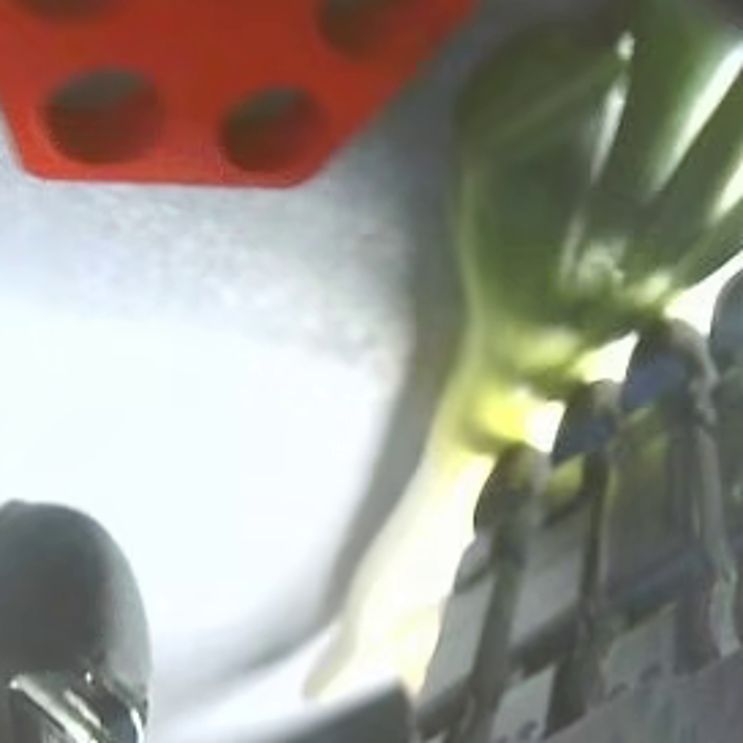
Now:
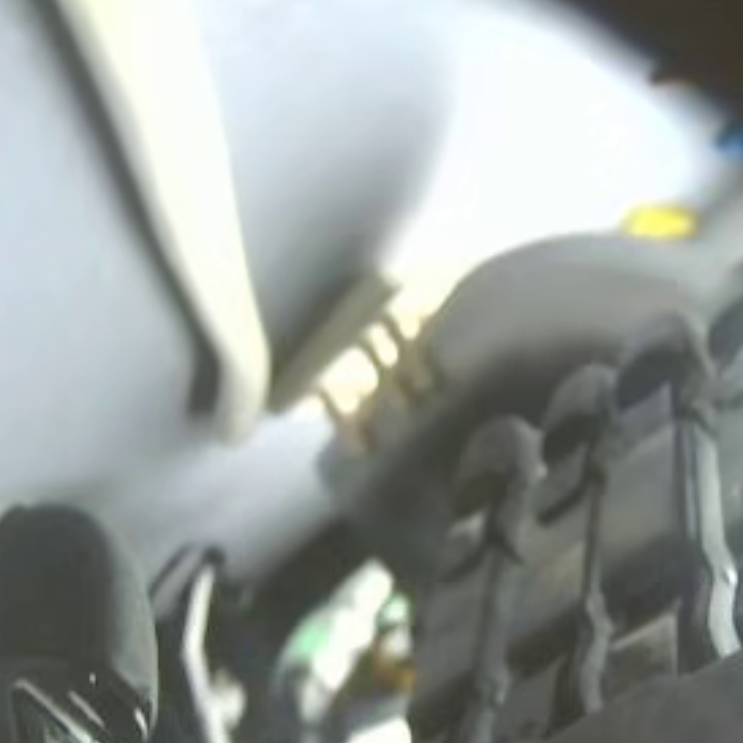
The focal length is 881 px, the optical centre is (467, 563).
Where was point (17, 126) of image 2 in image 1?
[310, 531]
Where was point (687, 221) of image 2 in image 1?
hidden
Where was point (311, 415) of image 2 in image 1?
[358, 664]
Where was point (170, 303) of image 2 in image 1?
[319, 609]
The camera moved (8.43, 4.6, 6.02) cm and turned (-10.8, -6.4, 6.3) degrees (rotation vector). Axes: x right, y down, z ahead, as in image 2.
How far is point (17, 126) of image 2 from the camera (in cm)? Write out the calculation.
Same point in image 1: (310, 531)
Lens distortion: small
With the camera's turn undone = (310, 531) rotated by (10.8, 6.4, -6.3) degrees = (396, 376)
Shift in x = 396 - 17 = 379 px
Pixels from centre = 396 - 467 = -71 px
Depth = (focal length * move right - pixels from centre * move ahead) / shift = (881 * 8.43 - (-71) * 6.02) / 379 = (7426.83 - (-427.42)) / 379 = 7854.25 / 379 = 20.7 cm
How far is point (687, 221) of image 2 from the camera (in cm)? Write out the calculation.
Same point in image 1: hidden, so can't triangulate
Depth ~ 47.9 cm
